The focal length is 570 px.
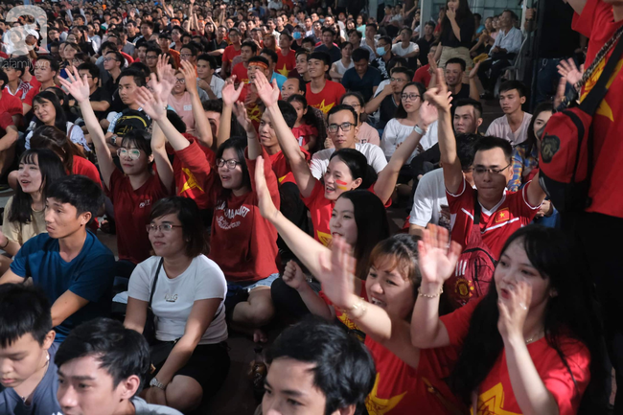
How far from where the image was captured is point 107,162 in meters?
3.38

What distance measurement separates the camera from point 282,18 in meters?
11.7

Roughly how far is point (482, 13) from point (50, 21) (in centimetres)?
1057

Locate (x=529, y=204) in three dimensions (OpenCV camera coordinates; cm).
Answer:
(98, -1, 255)

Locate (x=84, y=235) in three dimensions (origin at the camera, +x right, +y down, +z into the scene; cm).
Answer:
(-105, 13, 262)

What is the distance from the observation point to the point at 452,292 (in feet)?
7.20

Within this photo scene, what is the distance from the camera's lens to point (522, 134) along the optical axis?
427cm

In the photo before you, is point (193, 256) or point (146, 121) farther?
point (146, 121)

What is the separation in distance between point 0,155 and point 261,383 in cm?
433

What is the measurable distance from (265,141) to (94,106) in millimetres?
3137

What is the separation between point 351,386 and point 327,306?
0.91 metres

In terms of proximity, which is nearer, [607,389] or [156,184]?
[607,389]

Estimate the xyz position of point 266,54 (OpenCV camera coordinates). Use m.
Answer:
(-0.57, -1.96, 7.26)

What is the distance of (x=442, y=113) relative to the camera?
7.95ft

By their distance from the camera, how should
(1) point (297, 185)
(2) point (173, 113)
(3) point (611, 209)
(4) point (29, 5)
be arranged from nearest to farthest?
(3) point (611, 209) < (1) point (297, 185) < (2) point (173, 113) < (4) point (29, 5)

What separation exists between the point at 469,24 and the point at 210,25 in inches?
236

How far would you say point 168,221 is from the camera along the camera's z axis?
8.25 ft

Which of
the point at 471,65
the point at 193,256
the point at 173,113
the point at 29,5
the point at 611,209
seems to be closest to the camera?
the point at 611,209

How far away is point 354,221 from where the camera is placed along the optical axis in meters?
2.24

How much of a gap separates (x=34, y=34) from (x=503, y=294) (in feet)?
39.0

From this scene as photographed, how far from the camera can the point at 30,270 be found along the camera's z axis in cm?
267

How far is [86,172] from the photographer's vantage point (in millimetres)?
3670

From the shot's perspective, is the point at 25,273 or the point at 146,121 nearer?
the point at 25,273
